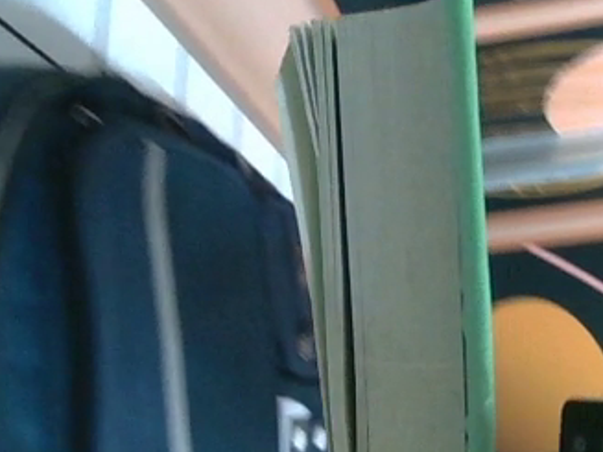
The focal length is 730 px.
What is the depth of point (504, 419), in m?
0.806
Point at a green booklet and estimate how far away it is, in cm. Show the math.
Location: (382, 82)
Edges: (320, 348), (489, 338)
Span in pixels = sqrt((489 - 320)**2 + (348 - 338)**2) = 169 px
Actual span ~ 1.6 cm
Distance from the camera = focal length * actual span / span in pixels = 730 * 1.6 / 169 = 6.9 cm
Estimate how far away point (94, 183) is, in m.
0.312
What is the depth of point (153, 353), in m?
0.329
